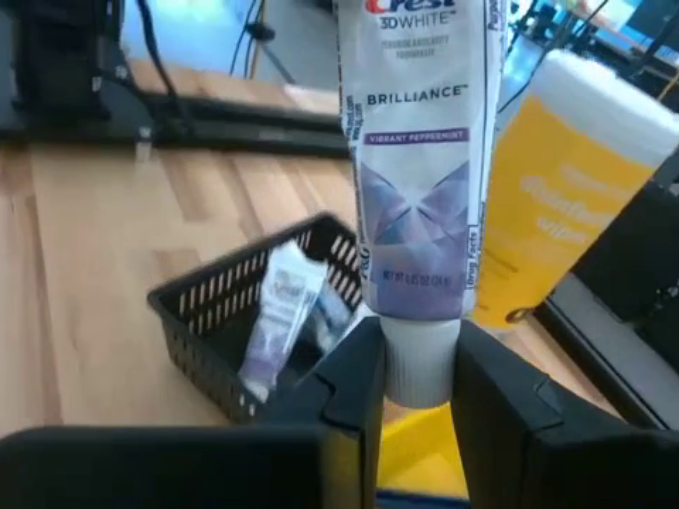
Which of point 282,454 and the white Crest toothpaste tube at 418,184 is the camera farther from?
The white Crest toothpaste tube at 418,184

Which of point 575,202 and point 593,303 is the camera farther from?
Point 593,303

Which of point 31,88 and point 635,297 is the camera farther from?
Point 635,297

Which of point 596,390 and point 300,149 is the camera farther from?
Point 300,149

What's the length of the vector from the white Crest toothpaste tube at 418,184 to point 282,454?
6 centimeters

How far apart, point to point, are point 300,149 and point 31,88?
23 centimeters

